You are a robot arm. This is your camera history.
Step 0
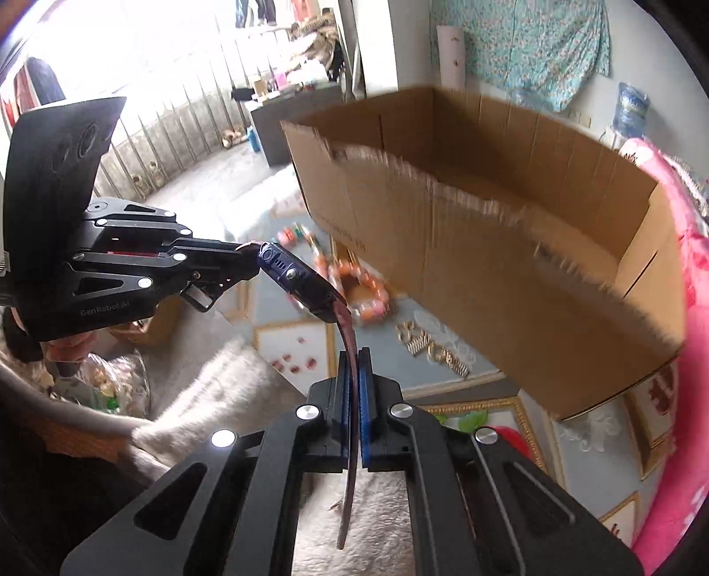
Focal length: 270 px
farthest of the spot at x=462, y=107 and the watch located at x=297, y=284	the spot at x=462, y=107
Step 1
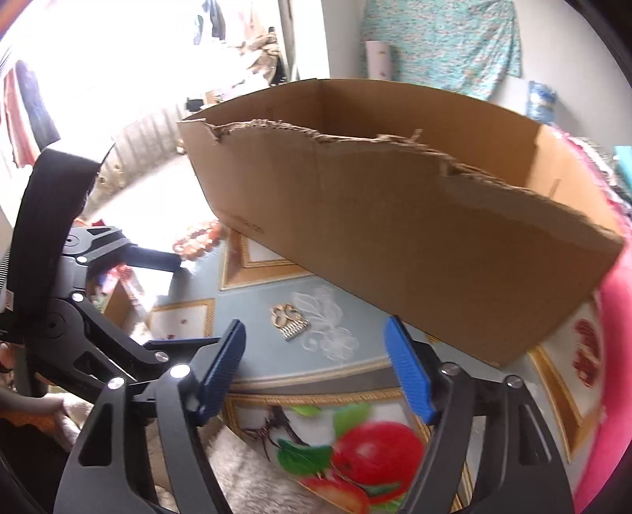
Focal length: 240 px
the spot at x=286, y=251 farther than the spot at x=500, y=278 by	4.2 inches
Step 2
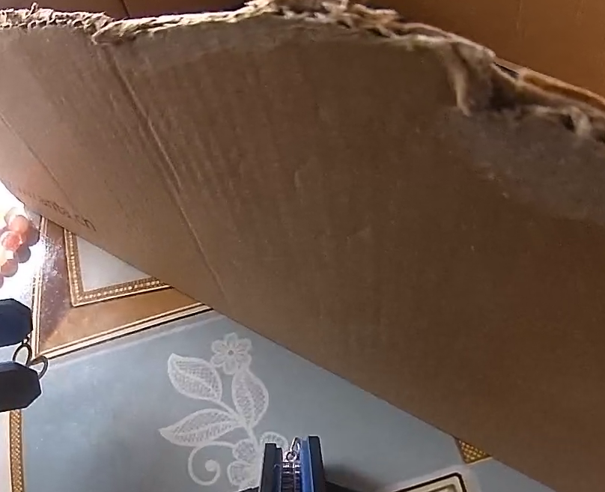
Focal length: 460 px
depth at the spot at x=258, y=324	5.4 inches
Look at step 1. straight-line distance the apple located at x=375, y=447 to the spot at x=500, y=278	4.0 inches
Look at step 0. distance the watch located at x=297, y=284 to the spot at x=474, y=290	4.0 inches
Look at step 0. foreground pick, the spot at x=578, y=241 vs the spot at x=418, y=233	the spot at x=418, y=233
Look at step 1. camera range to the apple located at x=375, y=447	3.8 inches
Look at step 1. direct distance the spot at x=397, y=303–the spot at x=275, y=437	4.1 inches
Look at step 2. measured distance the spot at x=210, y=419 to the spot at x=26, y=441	2.8 inches
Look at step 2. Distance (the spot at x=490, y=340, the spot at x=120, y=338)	4.9 inches
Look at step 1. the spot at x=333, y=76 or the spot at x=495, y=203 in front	the spot at x=495, y=203
